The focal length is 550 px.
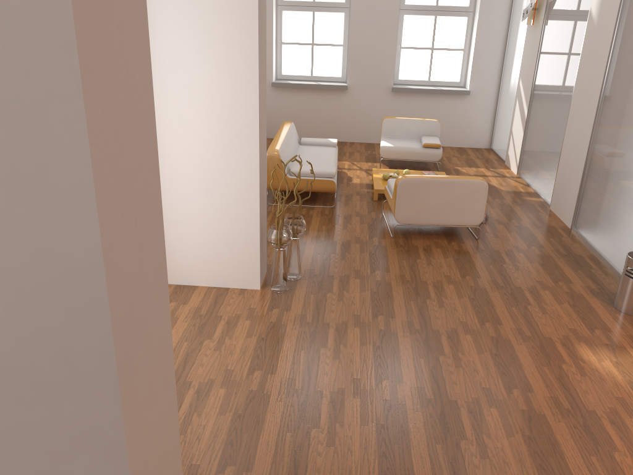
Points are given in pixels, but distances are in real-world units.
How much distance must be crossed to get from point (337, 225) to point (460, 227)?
1.34 metres

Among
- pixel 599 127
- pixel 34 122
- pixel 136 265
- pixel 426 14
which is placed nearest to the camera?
pixel 34 122

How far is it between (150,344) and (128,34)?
1050mm

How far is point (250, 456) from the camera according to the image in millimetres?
2798

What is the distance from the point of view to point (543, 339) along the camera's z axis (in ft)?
12.9

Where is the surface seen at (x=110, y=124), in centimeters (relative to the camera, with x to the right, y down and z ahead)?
(-58, -32, 155)

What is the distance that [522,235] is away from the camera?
585 cm

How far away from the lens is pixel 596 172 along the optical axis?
5.56 meters

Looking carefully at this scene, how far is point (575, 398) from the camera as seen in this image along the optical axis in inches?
131

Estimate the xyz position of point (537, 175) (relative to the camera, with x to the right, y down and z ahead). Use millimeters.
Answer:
(2944, -828, 7303)

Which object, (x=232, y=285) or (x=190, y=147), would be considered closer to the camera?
(x=190, y=147)

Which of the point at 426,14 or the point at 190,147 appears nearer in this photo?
the point at 190,147

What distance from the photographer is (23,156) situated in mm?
1457

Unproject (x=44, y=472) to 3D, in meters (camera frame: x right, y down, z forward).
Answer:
(-0.93, 0.81, 1.88)

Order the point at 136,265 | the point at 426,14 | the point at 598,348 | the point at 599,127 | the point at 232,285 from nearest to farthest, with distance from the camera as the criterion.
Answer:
1. the point at 136,265
2. the point at 598,348
3. the point at 232,285
4. the point at 599,127
5. the point at 426,14

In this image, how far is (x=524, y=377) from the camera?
3.50 m

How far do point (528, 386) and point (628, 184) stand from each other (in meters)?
2.52

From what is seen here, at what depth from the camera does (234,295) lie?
438cm

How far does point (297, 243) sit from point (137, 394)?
9.20ft

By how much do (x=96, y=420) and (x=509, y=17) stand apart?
924 cm

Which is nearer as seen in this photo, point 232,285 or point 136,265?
point 136,265

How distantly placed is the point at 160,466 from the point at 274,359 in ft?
4.80

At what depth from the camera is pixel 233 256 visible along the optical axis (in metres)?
4.40
